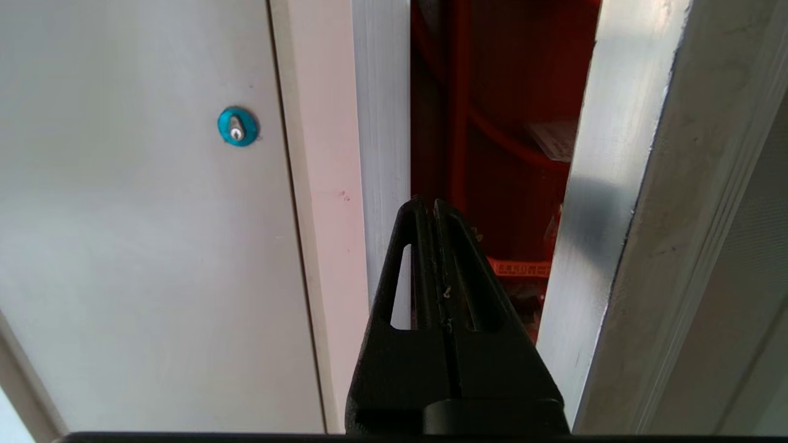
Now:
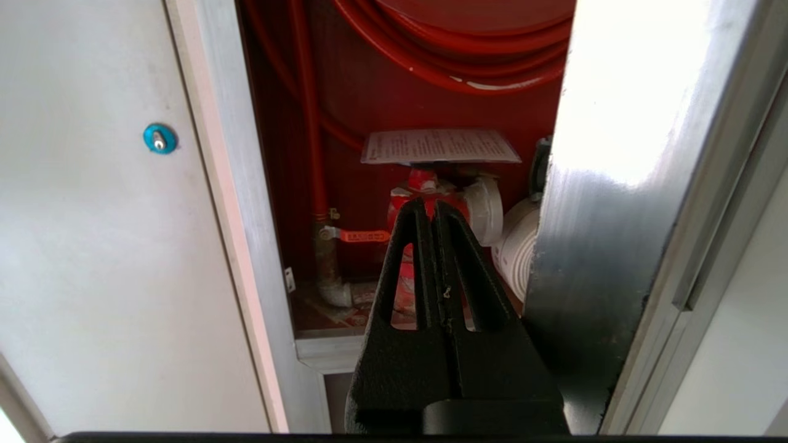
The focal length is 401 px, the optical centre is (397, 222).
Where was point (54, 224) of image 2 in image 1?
[105, 227]
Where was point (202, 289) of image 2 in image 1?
[271, 315]
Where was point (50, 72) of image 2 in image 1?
[113, 37]
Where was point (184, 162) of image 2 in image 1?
[265, 156]
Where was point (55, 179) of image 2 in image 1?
[110, 173]
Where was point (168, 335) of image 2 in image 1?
[226, 366]
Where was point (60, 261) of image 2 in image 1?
[109, 273]
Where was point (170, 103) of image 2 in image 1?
[255, 81]
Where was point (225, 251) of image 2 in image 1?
[303, 270]
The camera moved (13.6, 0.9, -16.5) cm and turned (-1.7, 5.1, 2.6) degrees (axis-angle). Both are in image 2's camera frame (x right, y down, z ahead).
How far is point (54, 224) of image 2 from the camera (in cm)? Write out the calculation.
Same point in image 1: (105, 227)
Lens distortion: small
With the camera's turn undone = (105, 227) rotated by (1.7, -5.1, -2.6) degrees = (47, 230)
Parallax in x = 47 - 54 = -7 px, too small to triangulate
Depth: about 70.5 cm
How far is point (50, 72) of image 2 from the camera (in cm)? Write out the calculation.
Same point in image 1: (113, 37)
Lens distortion: small
With the camera's turn undone = (113, 37) rotated by (1.7, -5.1, -2.6) degrees = (41, 23)
Parallax in y = 23 - 72 = -49 px
Pixels from centre = 23 - 222 = -199 px
Depth = (focal length * move down - pixels from centre * move ahead) / parallax = (401 * 0.9 - (-199) * (-16.5)) / (-49) = (360.9 - 3283.5) / (-49) = -2922.6 / (-49) = 59.6 cm
